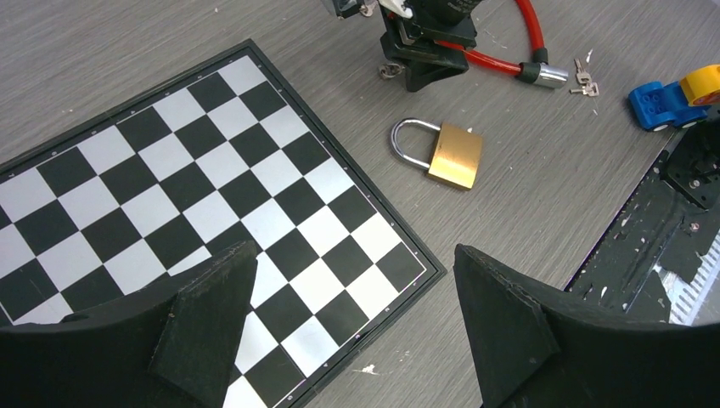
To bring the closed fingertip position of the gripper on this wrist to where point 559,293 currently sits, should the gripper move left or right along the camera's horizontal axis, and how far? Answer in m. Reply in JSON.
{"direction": "right", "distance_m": 0.053}

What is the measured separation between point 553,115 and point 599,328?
46.3cm

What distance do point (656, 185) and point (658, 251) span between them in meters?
0.086

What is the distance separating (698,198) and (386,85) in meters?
0.406

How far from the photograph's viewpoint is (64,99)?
1.159 ft

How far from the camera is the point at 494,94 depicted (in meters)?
0.450

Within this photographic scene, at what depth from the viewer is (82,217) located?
0.307m

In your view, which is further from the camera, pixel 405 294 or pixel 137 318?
pixel 405 294

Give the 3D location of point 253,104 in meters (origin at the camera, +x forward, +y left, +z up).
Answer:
(0.365, 0.106, 0.101)

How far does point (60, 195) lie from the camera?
0.309 m

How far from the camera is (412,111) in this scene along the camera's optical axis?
0.420m

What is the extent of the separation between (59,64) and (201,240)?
24.1 centimetres

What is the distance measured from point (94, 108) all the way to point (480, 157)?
1.331 ft

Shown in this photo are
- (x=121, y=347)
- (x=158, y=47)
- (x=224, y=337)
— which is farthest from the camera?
(x=158, y=47)

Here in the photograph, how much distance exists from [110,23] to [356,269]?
1.204 feet

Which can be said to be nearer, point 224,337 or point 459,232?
point 224,337

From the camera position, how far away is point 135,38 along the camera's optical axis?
1.268 feet

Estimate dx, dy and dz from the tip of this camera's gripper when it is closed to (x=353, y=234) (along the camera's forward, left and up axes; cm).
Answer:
(19.5, 0.3, -0.9)

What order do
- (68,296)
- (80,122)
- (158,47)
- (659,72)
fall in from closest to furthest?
(68,296)
(80,122)
(158,47)
(659,72)

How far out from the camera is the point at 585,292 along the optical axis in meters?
0.391

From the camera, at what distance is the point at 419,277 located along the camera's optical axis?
344 millimetres

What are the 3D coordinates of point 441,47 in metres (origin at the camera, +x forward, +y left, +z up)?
(0.337, -0.075, 0.146)

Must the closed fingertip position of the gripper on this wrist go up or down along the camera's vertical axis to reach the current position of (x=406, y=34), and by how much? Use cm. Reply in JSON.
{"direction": "up", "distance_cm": 16.0}

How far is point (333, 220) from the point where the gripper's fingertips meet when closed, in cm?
19.6

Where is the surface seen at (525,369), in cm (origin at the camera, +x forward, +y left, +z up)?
(8.7, -3.9, -3.9)

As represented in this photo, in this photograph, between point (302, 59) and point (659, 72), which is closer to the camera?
point (302, 59)

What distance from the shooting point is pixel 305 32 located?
16.83 inches
